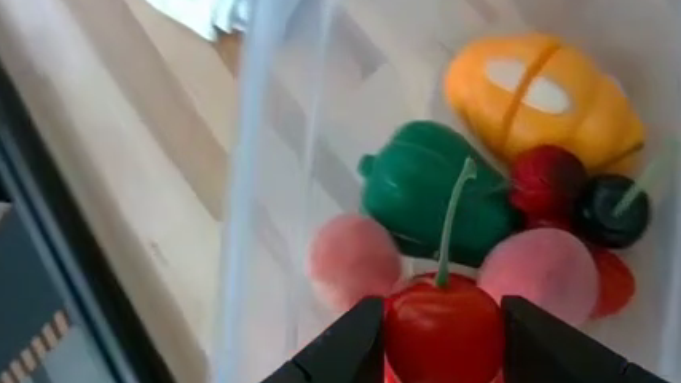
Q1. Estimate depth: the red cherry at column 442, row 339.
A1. 87mm.

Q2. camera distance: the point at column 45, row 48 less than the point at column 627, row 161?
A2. No.

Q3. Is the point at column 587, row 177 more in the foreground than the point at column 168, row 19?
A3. Yes.

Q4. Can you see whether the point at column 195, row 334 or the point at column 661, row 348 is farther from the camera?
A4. The point at column 195, row 334.

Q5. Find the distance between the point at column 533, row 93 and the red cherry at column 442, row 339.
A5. 99mm.

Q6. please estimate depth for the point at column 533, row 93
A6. 157mm.

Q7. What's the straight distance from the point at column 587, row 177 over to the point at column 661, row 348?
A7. 66mm.

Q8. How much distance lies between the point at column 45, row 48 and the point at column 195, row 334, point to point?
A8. 207mm.

